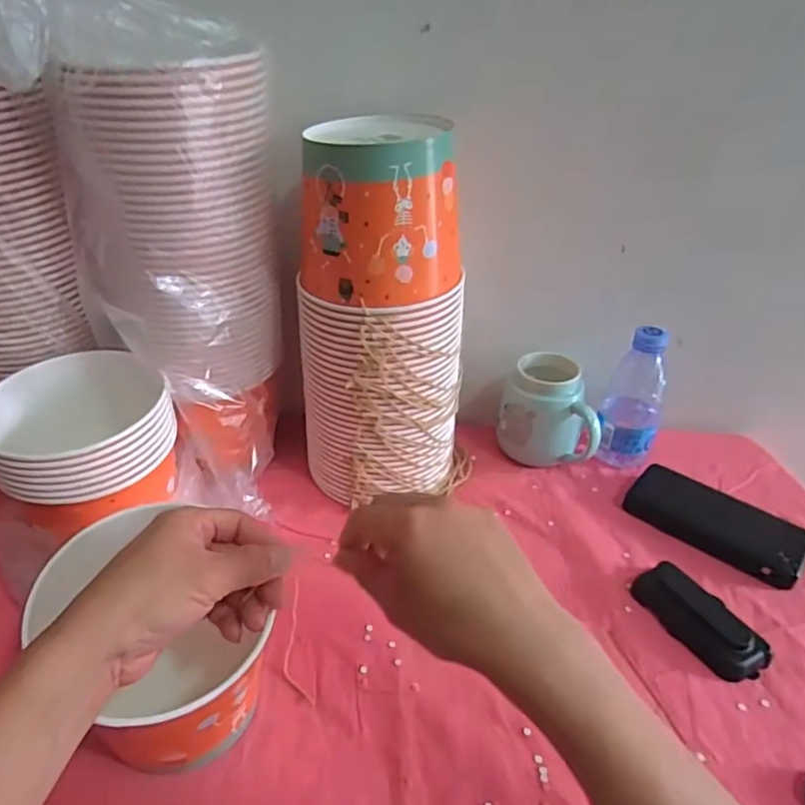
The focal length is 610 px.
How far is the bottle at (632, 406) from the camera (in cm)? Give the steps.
Endpoints: (642, 326), (623, 469)
Physical size: about 15.9 cm
Apparent size = sqrt((642 - 623)^2 + (469 - 326)^2) = 144 px
Distance from the camera = focal length * physical size / apparent size = 610 * 15.9 / 144 = 67.4 cm
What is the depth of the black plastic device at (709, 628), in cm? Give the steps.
Endpoints: (641, 572), (759, 675)
Physical size: about 13.5 cm
Apparent size = sqrt((759 - 641)^2 + (675 - 572)^2) = 157 px
Distance from the camera = focal length * physical size / apparent size = 610 * 13.5 / 157 = 52.5 cm
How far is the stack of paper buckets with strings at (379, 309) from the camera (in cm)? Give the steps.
Endpoints: (379, 115), (379, 493)
Physical size: about 37.4 cm
Apparent size = 493 - 115 = 378 px
Distance from the camera = focal length * physical size / apparent size = 610 * 37.4 / 378 = 60.4 cm
